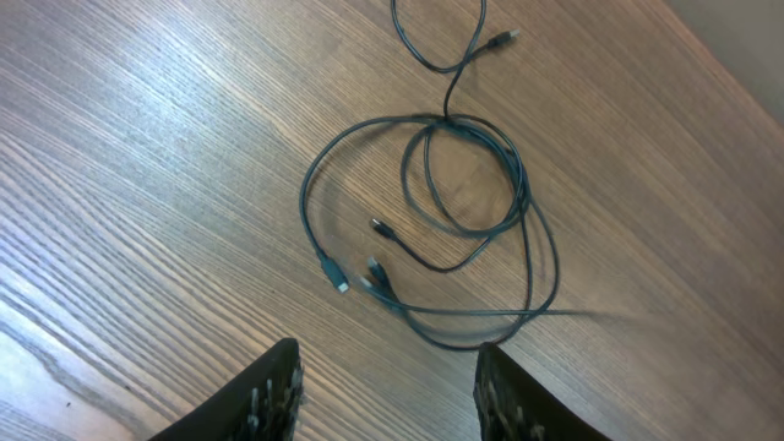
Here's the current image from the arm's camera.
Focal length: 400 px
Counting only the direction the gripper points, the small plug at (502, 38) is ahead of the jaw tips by 0.349 m.
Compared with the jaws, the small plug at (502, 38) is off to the right.
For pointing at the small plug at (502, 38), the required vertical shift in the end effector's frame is up.
